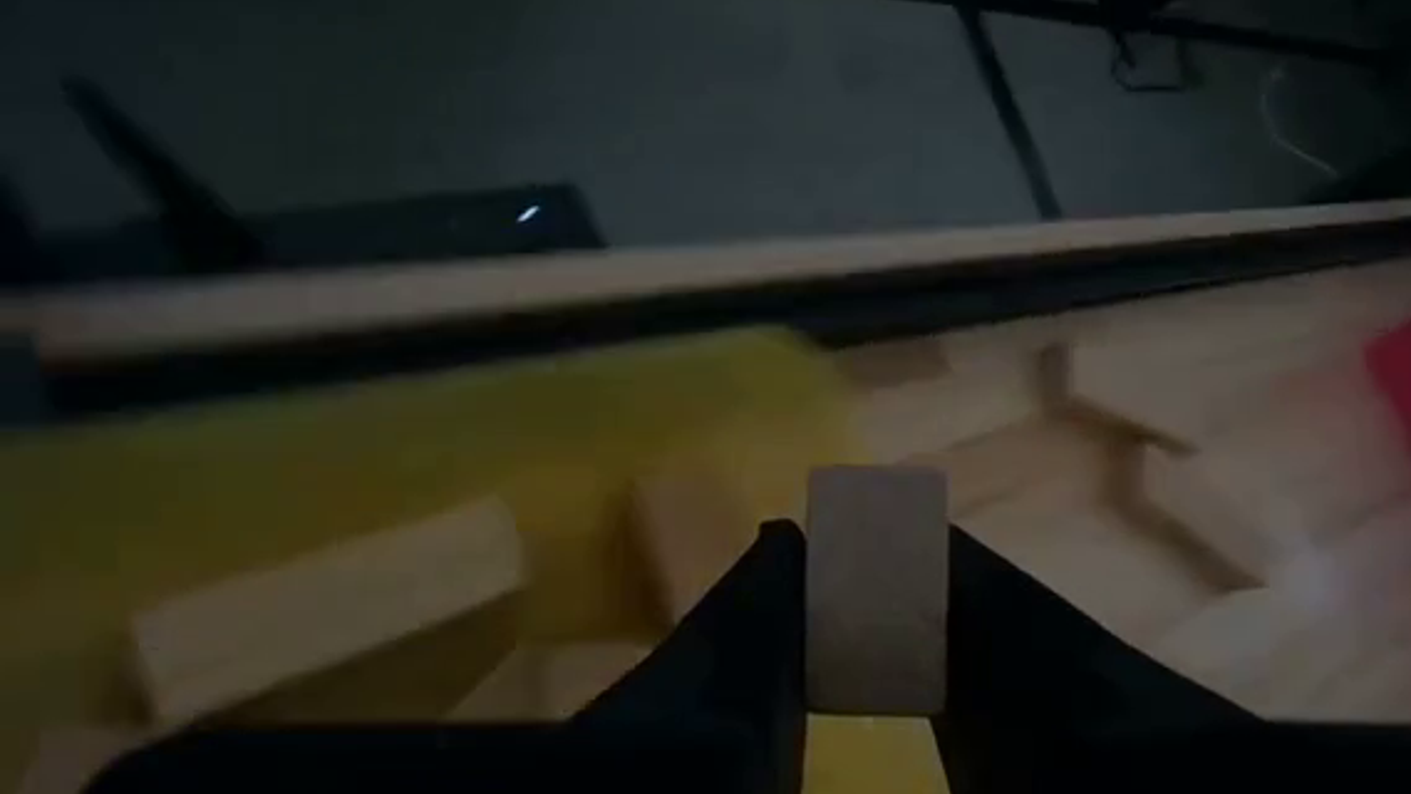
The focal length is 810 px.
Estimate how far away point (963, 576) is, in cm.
8.7
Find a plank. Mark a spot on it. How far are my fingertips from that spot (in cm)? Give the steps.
Where the fingertips would meet: at (873, 570), depth: about 11.0 cm
Plank: at (239, 636), depth: about 15.8 cm
Forward = object depth - fingertip depth = 15.8 - 11.0 = 4.8 cm
Right of the fingertips: about -12.2 cm
Down from the fingertips: about 2.2 cm
Total distance = sqrt(forward^2 + right^2 + down^2) = sqrt(4.8^2 + (-12.2)^2 + 2.2^2) = 13.3 cm
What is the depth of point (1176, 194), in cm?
203.5
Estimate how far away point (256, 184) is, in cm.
100.1
